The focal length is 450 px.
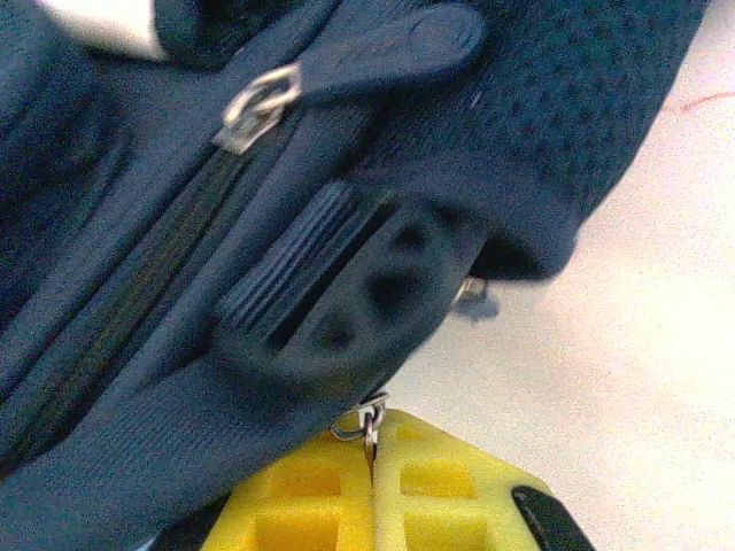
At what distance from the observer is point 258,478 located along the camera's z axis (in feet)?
0.214

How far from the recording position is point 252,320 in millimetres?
58

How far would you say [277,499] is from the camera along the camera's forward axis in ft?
0.200

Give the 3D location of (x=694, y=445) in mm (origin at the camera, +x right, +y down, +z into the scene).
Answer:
(93, 48, 125)

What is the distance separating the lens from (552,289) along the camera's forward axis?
0.143 meters

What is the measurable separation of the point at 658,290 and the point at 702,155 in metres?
0.043

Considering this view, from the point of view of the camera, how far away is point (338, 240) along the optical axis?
0.059 m

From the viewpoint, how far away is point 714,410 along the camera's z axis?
124mm

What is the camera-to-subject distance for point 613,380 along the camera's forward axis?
13.3cm

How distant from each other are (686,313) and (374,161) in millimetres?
116

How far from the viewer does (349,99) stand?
6.4 cm

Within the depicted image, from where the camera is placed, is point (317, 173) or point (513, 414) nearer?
point (317, 173)

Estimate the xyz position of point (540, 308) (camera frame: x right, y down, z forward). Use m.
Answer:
(0.056, 0.011, 0.143)

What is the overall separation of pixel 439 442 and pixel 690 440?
0.094 m

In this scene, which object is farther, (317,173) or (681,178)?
(681,178)

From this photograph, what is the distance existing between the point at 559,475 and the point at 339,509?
102mm

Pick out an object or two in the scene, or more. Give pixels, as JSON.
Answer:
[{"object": "small metal zipper ring", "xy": [365, 420]}]

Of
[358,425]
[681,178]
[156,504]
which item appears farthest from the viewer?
[681,178]
